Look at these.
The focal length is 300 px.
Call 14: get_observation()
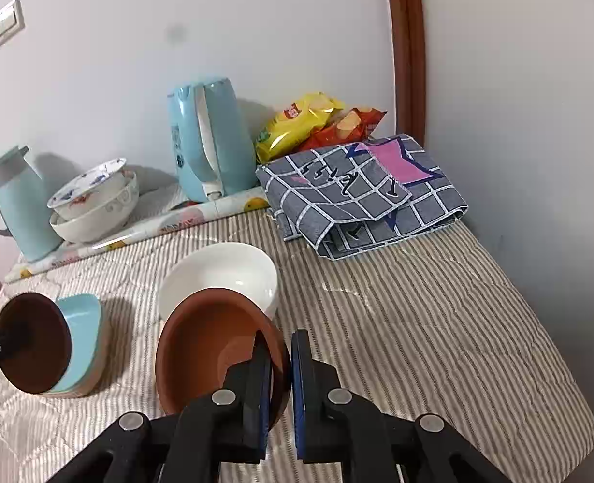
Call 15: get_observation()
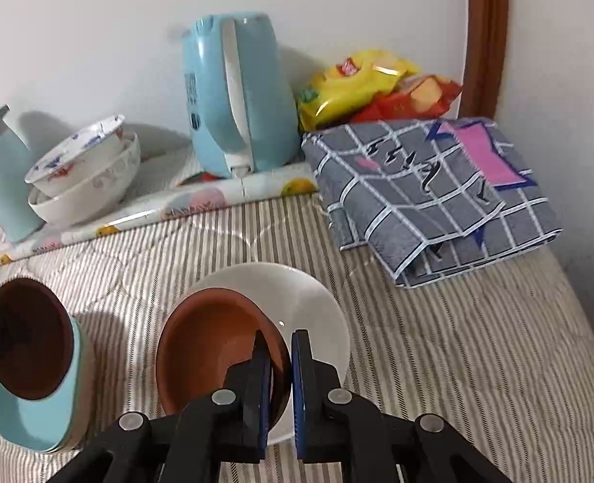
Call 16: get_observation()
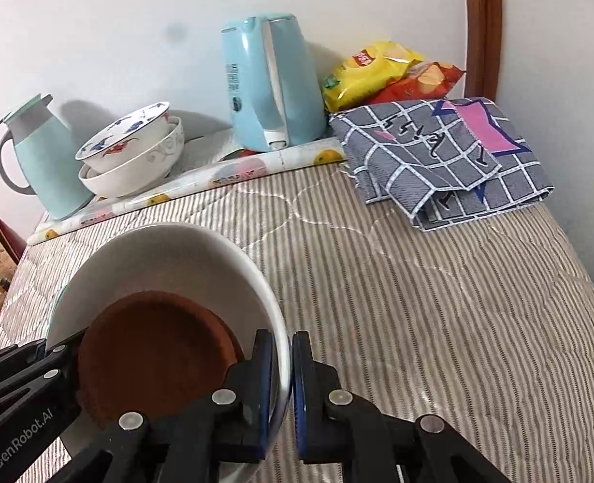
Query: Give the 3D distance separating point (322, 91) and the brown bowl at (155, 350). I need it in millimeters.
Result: As the crow flies, point (322, 91) to the brown bowl at (155, 350) is 440 mm.
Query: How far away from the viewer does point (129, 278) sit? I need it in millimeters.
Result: Seen from the camera, point (129, 278) lies at a depth of 133 mm.
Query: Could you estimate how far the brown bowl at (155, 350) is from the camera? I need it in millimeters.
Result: Relative to the camera, the brown bowl at (155, 350) sits at a depth of 117 mm.
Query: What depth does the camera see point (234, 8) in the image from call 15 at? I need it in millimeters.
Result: Point (234, 8) in the image from call 15 appears at a camera distance of 335 mm.
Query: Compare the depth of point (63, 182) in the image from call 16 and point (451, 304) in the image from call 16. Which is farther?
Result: Depth comparison of point (63, 182) in the image from call 16 and point (451, 304) in the image from call 16: the farther is point (63, 182) in the image from call 16.
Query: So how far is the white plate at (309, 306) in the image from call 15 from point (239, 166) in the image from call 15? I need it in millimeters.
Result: The actual distance between the white plate at (309, 306) in the image from call 15 and point (239, 166) in the image from call 15 is close to 212 mm.
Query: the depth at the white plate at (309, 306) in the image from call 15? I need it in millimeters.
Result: The white plate at (309, 306) in the image from call 15 has a depth from the camera of 198 mm.
